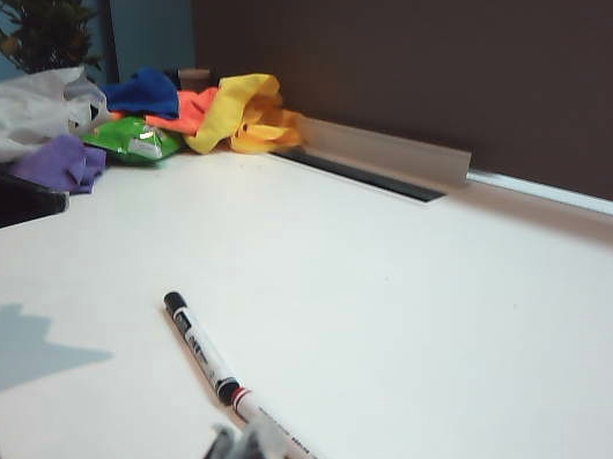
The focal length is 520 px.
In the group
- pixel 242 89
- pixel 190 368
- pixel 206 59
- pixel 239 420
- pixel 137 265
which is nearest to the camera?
pixel 239 420

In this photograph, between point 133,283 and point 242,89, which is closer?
point 133,283

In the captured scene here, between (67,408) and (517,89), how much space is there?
2.151 ft

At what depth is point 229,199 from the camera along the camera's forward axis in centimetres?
73.5

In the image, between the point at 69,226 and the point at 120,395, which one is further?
the point at 69,226

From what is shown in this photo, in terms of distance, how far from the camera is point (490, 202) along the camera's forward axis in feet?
2.41

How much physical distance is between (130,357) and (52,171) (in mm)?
448

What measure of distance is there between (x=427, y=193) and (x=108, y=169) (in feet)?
1.70

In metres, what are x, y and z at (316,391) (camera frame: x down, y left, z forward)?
(0.113, -0.007, 0.369)

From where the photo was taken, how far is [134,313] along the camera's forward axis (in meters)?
0.46

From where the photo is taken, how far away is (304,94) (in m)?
1.01

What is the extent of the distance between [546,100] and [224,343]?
0.54m

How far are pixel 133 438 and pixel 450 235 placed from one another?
0.43 metres

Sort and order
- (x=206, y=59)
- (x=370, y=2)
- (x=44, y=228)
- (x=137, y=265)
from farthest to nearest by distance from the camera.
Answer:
1. (x=206, y=59)
2. (x=370, y=2)
3. (x=44, y=228)
4. (x=137, y=265)

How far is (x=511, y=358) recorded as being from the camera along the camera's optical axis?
410 mm

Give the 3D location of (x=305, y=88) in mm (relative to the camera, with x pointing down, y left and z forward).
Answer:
(-269, 1, 1004)

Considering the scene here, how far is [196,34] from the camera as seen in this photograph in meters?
1.22

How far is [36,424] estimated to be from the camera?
1.095 feet

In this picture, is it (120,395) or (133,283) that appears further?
(133,283)

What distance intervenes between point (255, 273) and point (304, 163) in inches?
16.21

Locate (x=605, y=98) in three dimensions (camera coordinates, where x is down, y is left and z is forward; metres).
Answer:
(-0.157, -0.359, 0.648)

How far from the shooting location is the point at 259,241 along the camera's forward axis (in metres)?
0.61

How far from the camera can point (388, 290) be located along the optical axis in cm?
50.4
